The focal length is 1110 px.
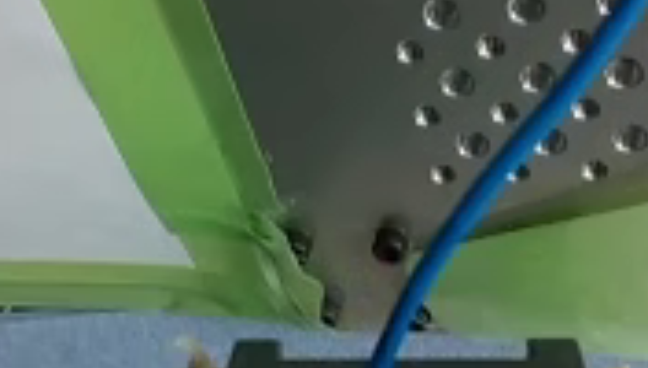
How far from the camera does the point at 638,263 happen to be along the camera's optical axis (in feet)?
0.937

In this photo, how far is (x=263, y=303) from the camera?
36.3 centimetres

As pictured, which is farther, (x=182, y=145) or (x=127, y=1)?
(x=182, y=145)

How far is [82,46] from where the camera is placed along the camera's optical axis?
300mm

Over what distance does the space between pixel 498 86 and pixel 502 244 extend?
0.179ft

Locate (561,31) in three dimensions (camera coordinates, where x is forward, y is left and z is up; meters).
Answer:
(0.258, -0.055, 0.035)

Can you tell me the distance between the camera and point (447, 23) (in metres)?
0.266

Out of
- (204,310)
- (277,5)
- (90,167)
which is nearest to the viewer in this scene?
(277,5)

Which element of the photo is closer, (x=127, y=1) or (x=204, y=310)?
(x=127, y=1)

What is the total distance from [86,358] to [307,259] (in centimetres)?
11.7

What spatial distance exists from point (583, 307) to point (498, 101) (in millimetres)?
65

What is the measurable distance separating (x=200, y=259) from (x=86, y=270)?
0.047 m

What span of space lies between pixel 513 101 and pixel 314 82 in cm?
5.1

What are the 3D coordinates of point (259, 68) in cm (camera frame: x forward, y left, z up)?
(29.0, 1.6, 3.0)

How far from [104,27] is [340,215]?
0.273 feet

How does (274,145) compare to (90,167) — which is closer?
(274,145)

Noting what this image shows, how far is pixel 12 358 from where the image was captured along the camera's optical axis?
1.369 feet

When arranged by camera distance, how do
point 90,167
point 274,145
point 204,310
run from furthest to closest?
1. point 204,310
2. point 90,167
3. point 274,145

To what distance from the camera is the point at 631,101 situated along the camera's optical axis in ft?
0.875

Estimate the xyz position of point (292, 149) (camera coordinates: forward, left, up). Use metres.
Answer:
(0.307, 0.009, 0.010)

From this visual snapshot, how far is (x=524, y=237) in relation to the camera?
0.305m

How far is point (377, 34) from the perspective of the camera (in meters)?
0.272

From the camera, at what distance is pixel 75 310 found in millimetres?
401
